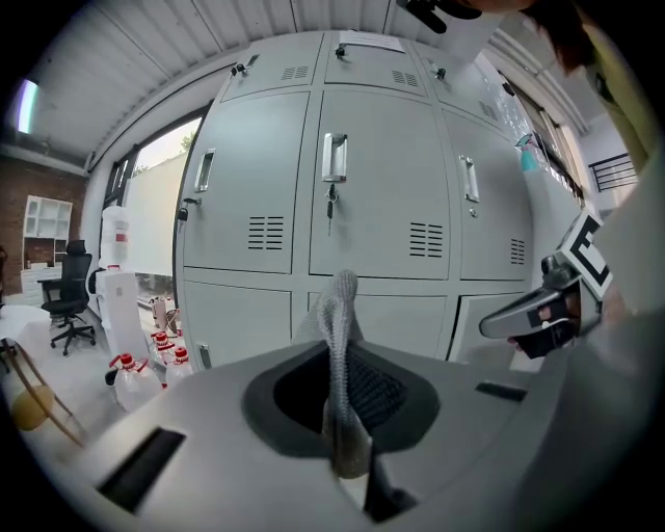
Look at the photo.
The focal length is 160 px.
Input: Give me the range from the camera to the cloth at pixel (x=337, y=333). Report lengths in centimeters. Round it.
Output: 10
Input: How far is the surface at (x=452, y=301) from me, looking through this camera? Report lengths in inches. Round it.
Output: 10
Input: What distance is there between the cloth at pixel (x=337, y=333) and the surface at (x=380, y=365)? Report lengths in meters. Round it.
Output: 0.04
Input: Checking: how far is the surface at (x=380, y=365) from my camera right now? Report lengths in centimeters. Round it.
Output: 7
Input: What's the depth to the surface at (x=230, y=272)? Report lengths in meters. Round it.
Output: 0.26
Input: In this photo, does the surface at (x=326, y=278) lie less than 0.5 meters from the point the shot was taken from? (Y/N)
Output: Y
